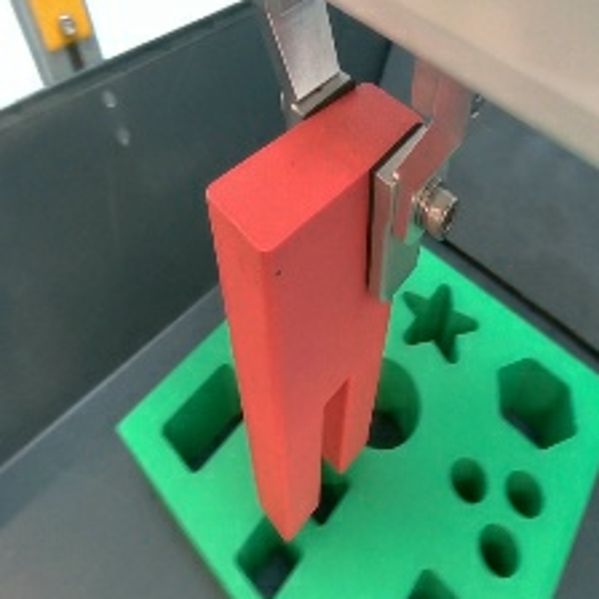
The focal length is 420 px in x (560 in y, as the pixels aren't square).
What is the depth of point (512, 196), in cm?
37.2
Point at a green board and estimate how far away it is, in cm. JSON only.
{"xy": [463, 504], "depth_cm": 23.0}
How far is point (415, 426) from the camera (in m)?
0.264
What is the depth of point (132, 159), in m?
0.290
